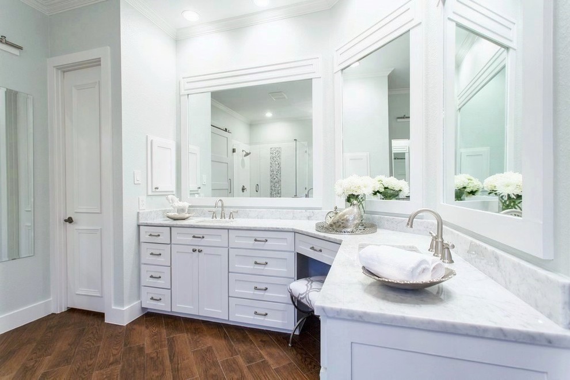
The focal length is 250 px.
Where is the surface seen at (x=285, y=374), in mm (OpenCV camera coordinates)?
(2, 1147, 1576)

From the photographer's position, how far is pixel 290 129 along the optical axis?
249 centimetres

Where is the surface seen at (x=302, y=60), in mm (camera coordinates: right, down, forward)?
(167, -1232, 2406)

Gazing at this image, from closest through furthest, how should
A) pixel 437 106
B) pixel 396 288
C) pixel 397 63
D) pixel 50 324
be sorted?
pixel 396 288, pixel 437 106, pixel 397 63, pixel 50 324

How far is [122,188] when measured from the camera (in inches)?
86.3

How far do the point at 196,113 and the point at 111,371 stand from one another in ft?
7.70

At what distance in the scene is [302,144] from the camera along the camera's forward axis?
2451mm

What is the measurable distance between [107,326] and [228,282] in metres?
1.11

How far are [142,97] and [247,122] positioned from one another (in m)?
1.00

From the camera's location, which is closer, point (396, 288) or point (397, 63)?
point (396, 288)

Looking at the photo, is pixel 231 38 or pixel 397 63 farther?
pixel 231 38

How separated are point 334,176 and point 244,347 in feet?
5.09

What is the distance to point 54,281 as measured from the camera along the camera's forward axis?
2402mm

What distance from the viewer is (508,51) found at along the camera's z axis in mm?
803

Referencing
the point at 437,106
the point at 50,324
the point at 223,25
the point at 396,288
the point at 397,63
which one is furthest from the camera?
the point at 223,25

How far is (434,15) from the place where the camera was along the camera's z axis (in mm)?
1520

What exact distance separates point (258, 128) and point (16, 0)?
230cm

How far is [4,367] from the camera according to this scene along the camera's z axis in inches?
64.8

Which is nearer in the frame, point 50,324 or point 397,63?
point 397,63

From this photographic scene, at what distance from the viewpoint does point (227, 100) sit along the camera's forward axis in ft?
8.84

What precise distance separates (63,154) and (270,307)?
2410mm

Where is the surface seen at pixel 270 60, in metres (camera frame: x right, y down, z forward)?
(-0.14, -1.29, 2.52)

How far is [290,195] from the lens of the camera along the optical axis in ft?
8.19
